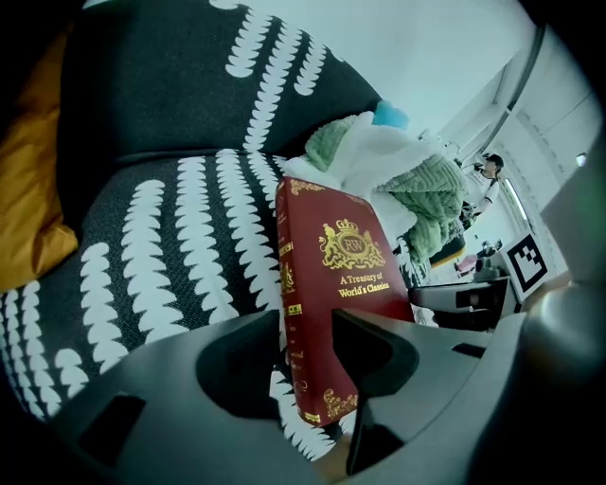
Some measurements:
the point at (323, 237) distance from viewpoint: 14.0 cm.
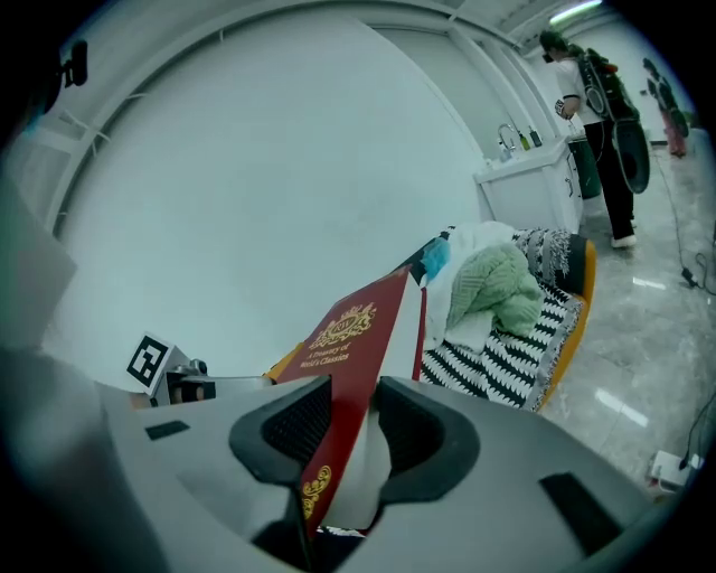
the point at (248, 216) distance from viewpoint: 59.8 cm.
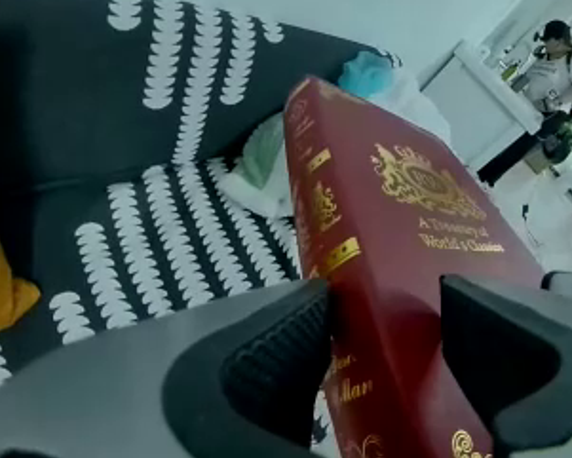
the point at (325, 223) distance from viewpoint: 11.8 cm.
